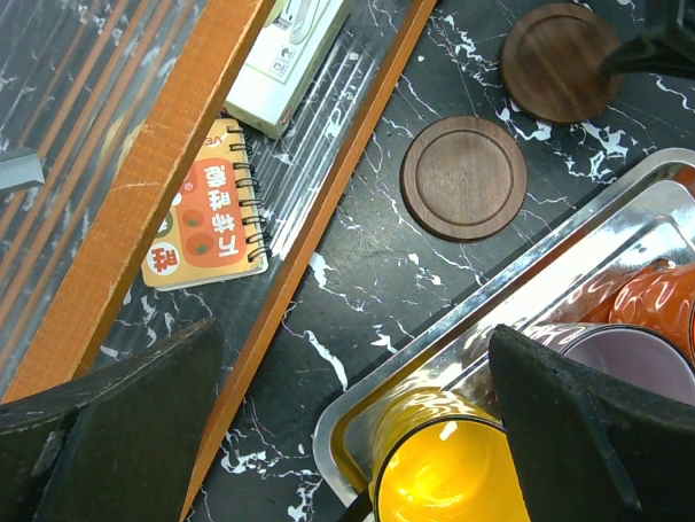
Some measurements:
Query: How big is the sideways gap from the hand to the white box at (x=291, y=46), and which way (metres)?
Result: Left: 0.04m
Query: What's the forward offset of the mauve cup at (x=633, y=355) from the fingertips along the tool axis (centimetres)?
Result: 5cm
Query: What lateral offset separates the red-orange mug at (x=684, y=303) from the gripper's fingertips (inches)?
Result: Right: 7in
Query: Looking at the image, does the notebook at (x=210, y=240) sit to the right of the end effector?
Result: No
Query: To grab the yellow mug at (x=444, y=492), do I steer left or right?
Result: Right
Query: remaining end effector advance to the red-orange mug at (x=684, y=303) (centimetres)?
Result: 6cm
